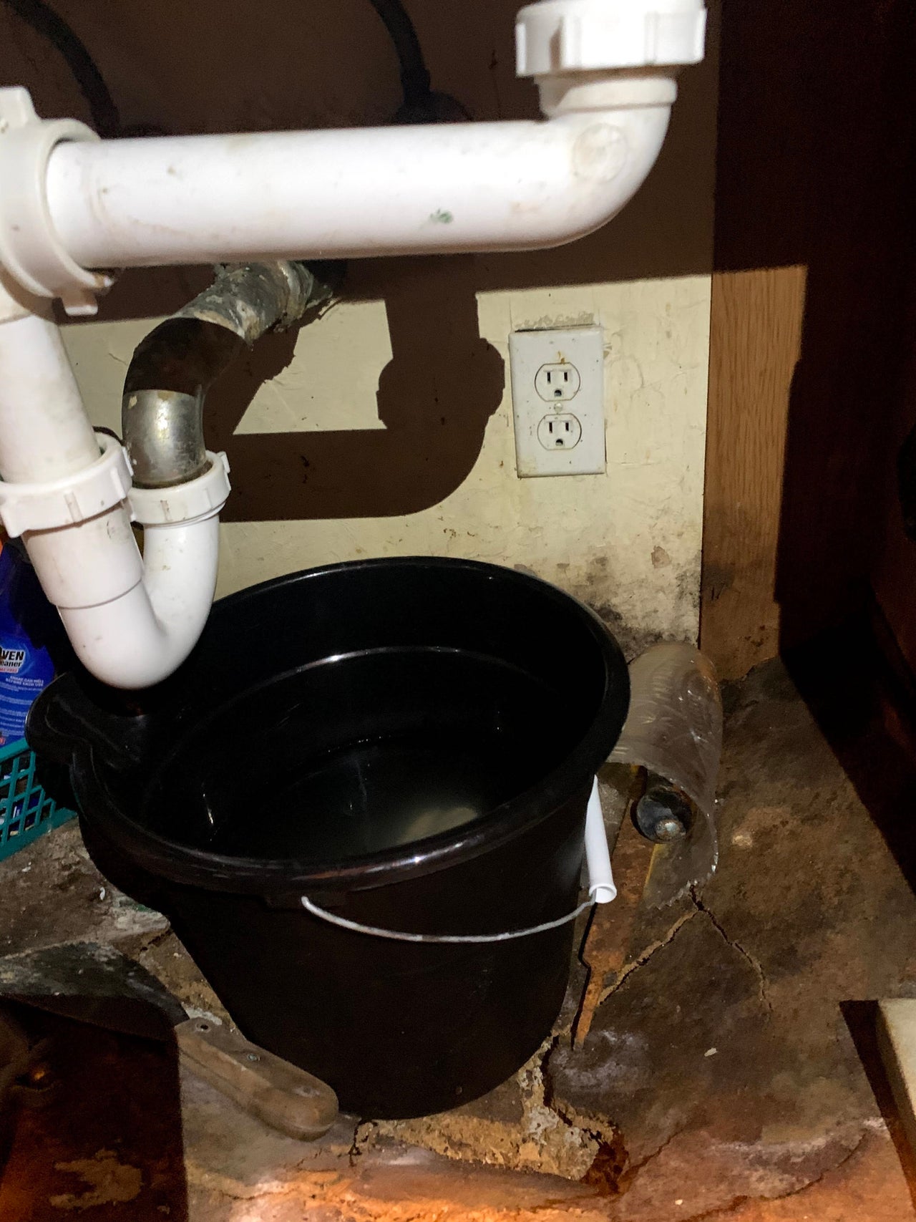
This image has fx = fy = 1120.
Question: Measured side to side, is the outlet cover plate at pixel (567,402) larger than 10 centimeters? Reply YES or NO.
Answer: NO.

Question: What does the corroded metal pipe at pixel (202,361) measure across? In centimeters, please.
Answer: I'd estimate 4.1 centimeters.

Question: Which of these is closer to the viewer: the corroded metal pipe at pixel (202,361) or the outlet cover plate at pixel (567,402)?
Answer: The corroded metal pipe, by the look of it.

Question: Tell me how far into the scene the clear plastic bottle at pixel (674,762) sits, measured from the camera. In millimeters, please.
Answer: Close to 777 millimeters.

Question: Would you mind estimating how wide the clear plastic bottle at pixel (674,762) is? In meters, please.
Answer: Somewhere near 0.079 meters.

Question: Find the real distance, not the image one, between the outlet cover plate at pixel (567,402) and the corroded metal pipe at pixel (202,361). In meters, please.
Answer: Straight line: 0.261 meters.

